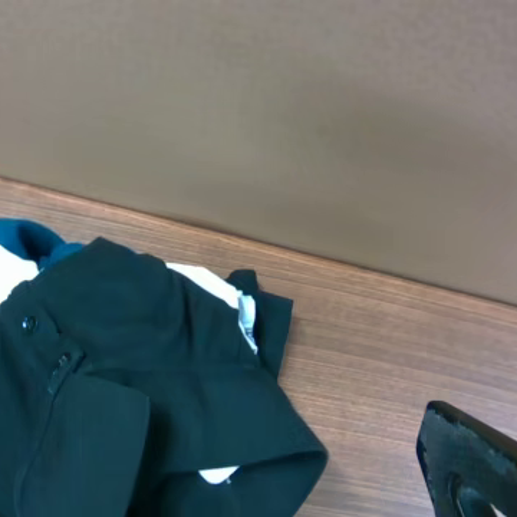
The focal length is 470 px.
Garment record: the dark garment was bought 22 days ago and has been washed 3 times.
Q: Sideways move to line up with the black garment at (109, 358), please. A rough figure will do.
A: Left 5 cm.
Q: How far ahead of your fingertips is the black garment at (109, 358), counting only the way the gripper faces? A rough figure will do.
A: 16 cm.
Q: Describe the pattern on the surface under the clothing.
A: Streaky brown wood grain
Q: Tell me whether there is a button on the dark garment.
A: Yes, the dark garment has a button on it.
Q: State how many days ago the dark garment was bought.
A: The dark garment was bought 22 days ago.
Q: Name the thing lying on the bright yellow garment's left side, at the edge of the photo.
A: The garment is dark, not yellow; blue and white fabric
